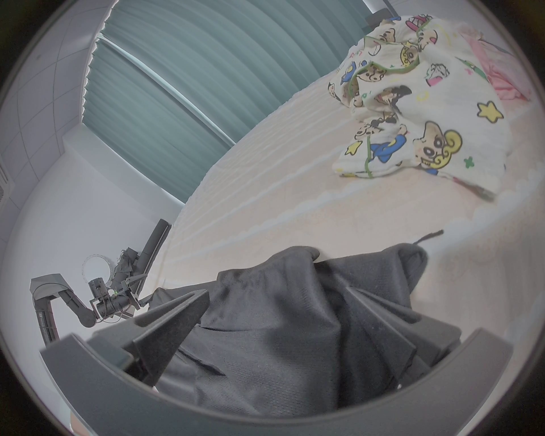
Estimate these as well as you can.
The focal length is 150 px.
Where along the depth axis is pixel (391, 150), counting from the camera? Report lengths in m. Maybe 0.10 meters.
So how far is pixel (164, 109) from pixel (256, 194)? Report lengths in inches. ~72 inches
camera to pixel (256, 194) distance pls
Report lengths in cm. Depth: 27 centimeters.
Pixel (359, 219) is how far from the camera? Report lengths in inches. Roughly 4 inches.
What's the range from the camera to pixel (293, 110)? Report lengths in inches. Approximately 20 inches.
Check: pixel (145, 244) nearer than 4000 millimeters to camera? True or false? True.
